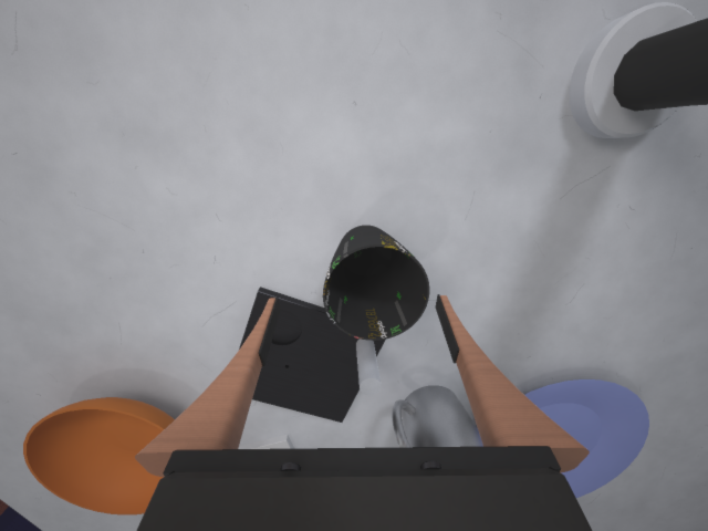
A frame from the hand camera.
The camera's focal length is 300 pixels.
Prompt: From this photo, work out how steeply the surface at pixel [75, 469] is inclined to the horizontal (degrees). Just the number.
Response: 50

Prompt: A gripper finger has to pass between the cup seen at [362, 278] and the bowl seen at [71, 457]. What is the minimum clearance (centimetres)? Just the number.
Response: 23.9

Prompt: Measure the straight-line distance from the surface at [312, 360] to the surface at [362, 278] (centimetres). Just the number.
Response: 11.0

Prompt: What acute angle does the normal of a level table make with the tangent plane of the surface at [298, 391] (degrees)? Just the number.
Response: 90

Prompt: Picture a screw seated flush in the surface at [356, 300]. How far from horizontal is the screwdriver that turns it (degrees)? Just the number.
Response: 7

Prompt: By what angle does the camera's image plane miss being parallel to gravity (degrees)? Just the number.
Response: 68

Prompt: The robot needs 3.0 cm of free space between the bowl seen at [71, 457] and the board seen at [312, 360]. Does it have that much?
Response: yes

